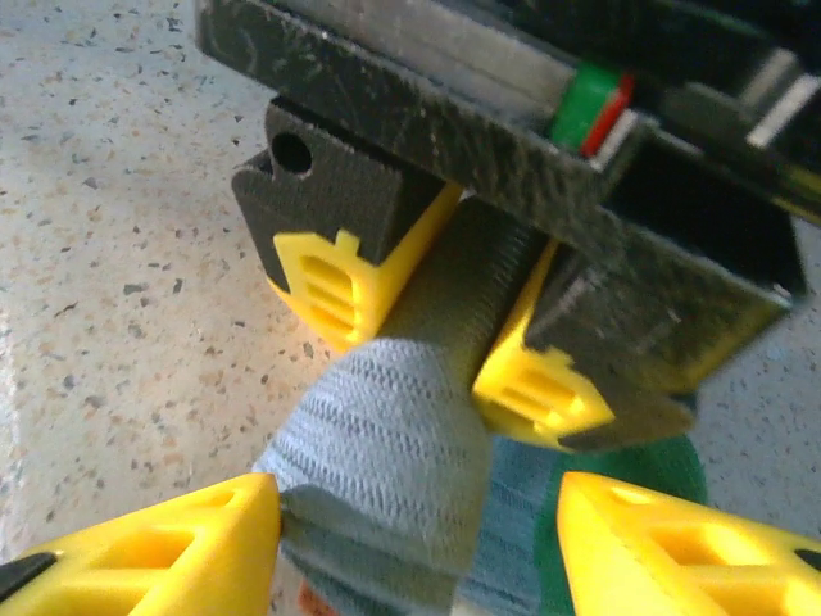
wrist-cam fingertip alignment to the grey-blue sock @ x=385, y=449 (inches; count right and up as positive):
-0.2, 0.5
